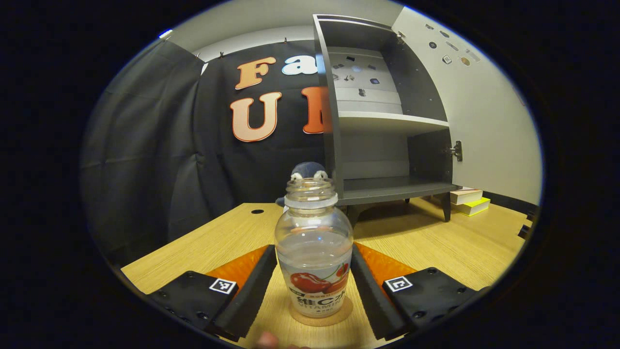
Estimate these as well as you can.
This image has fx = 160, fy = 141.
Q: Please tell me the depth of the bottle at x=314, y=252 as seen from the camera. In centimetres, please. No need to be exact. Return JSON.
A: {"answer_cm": 10}
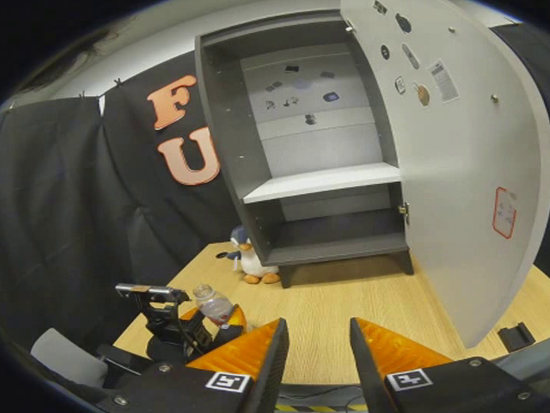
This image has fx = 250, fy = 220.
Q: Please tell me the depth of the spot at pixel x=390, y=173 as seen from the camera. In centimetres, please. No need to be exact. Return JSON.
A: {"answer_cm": 57}
